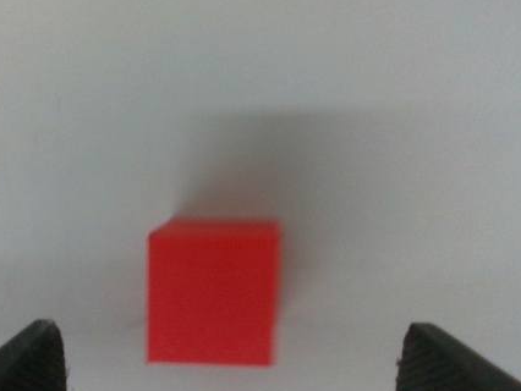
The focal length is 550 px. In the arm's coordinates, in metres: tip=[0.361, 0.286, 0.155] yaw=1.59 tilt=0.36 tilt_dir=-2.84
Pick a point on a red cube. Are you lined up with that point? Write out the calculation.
Red cube: at (214, 257)
Going straight down, the gripper lands at: (236, 313)
Error right in the image ≈ -0.008 m
Error up in the image ≈ 0.018 m
Image right, in the arm's axes = (cos(yaw), sin(yaw)) = (cos(1.59), sin(1.59)) = (-0.019, 1.000)
Image up, in the arm's axes = (-sin(yaw), cos(yaw)) = (-1.000, -0.019)
Move = error right · image right + error up · image up = -0.008 · (-0.019, 1.000) + 0.018 · (-1.000, -0.019) = (-0.018, -0.008) m
Goal = tip + move = (0.361, 0.286) + (-0.018, -0.008) = (0.343, 0.278) m
Length of the move = √((-0.018)² + (-0.008)²) = 0.01970 m
Lined up (within 0.02 m)? 0.01970 < 0.02, so yes
